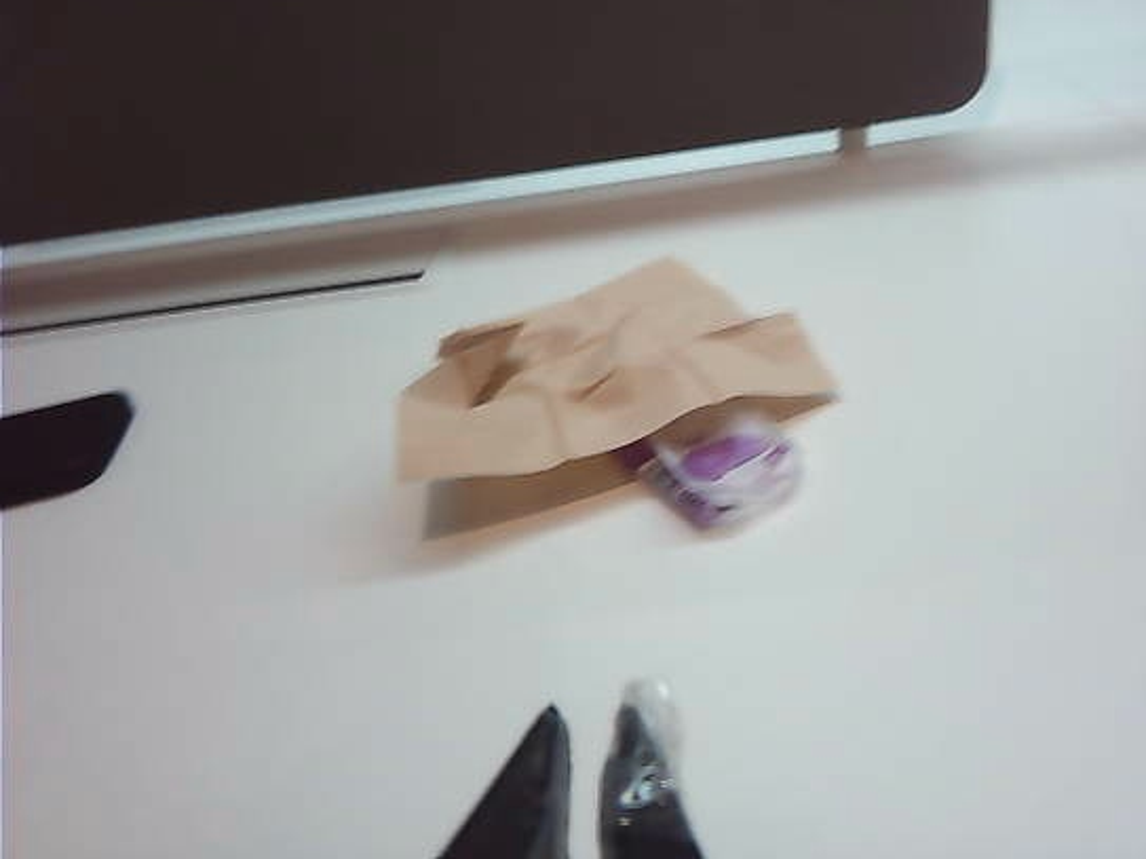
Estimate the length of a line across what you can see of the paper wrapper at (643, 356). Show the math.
Real size ~ 19.1 cm
Edge pixels: (399, 412), (796, 322)
Size in pixels = sqrt((796 - 399)**2 + (412 - 322)**2) = 407 px
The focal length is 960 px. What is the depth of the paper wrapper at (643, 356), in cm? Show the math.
Depth = focal length * real size / size in pixels = 960 * 19.1 / 407 = 45.1 cm
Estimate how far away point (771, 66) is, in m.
0.702
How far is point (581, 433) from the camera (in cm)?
41.3
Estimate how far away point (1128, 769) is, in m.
0.270
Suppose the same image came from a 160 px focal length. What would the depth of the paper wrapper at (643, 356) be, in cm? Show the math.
Depth = focal length * real size / size in pixels = 160 * 19.1 / 407 = 7.5 cm
